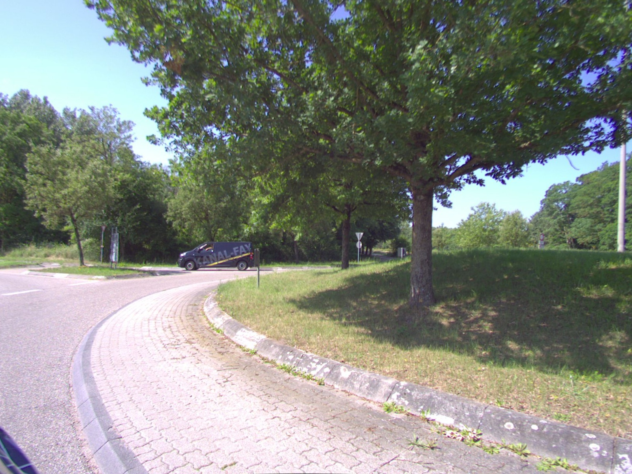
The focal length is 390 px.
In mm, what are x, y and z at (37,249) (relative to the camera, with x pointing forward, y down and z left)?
(36249, 1104, 26140)

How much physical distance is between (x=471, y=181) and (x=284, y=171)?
145 inches

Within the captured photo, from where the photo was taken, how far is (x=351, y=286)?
9.83m

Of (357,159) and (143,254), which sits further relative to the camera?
(143,254)

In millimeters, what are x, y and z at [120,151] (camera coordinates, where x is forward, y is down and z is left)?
(35240, -7522, 17776)

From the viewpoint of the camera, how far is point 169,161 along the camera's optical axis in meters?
35.2

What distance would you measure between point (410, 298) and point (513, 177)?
2.79 meters

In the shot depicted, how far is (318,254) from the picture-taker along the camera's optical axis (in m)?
38.8

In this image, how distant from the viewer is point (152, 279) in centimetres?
1831

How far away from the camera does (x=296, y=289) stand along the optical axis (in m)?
11.3

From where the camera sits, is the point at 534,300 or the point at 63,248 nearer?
the point at 534,300

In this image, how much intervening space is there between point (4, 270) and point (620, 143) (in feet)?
92.3

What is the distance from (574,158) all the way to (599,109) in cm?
52

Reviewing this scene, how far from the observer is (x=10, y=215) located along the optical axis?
1541 inches

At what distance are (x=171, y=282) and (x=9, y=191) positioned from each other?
107 feet

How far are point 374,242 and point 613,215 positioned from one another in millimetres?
36733

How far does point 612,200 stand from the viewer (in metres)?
61.8

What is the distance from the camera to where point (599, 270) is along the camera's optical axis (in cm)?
759

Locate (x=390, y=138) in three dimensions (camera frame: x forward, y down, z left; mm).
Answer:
(4725, -1147, -886)

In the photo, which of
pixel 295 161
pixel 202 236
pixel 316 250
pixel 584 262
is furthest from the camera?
pixel 316 250

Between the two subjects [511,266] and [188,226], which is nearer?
[511,266]

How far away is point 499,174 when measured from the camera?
6.76 m

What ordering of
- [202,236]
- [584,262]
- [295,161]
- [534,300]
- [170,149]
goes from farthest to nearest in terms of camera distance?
[202,236] > [584,262] > [295,161] > [170,149] > [534,300]
